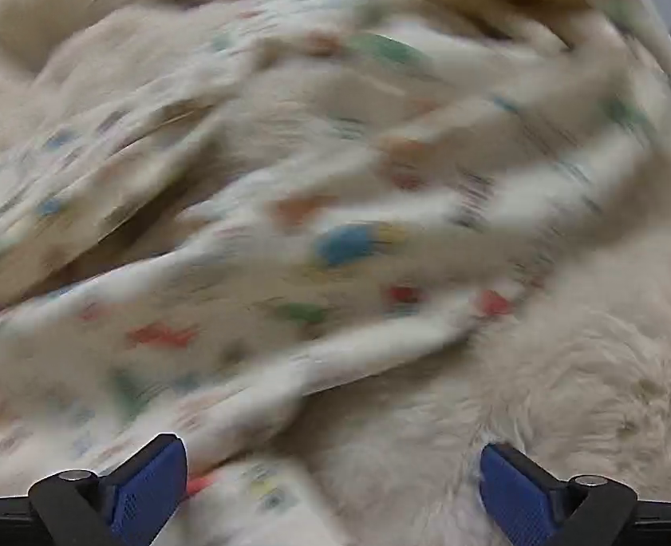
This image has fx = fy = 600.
Let me know the depth of the spot at column 131, row 22.
[1] 46.5 centimetres
[2] 152.2 centimetres
[3] 275.5 centimetres
[4] 84.1 centimetres

1

Camera-to-spot at column 84, row 79 range?
[1] 96.2 centimetres
[2] 142.3 centimetres
[3] 65.0 centimetres
[4] 43.9 centimetres

4

The spot at column 131, row 22 is how far from the spot at column 31, row 77?
[1] 4.3 centimetres
[2] 7.1 centimetres
[3] 11.8 centimetres

3

distance camera the spot at column 125, row 17
[1] 14.7 centimetres
[2] 46.7 centimetres
[3] 8.2 centimetres
[4] 26.2 centimetres

2

distance from camera to the spot at column 123, row 33?
[1] 24.8 centimetres
[2] 46.0 centimetres

2

I want to know how far the spot at column 31, row 77 is from the camera.
[1] 161.2 centimetres
[2] 89.1 centimetres
[3] 27.2 centimetres
[4] 49.3 centimetres

4

